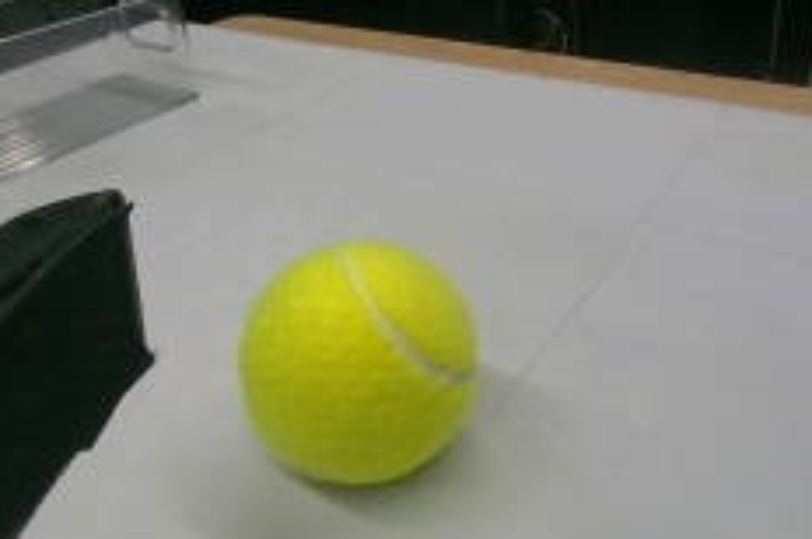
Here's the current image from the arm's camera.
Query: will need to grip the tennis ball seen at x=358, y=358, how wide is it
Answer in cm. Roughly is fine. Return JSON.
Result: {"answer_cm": 6}
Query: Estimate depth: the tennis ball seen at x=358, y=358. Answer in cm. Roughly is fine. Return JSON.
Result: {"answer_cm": 18}
